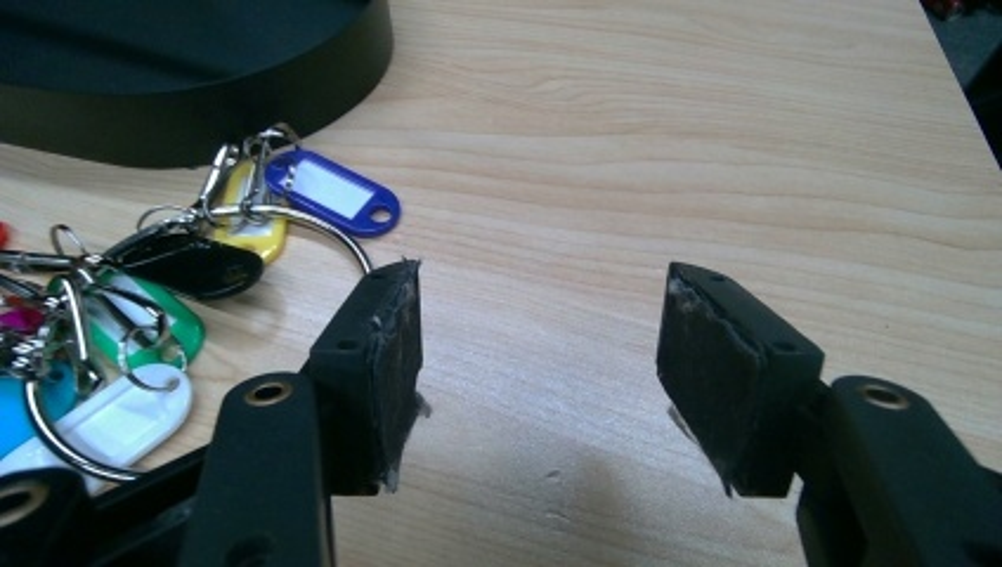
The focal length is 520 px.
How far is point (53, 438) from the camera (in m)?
0.117
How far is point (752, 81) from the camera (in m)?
0.221
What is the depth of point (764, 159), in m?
0.192
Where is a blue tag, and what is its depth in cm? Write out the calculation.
Location: (322, 187)
Edges: (268, 163), (394, 223)
Size in the image = √((394 - 268)² + (223 - 163)²) = 140 px
Physical size ≈ 4.8 cm
Depth = focal length · physical size / size in the image = 520 · 4.8 / 140 = 17.8 cm
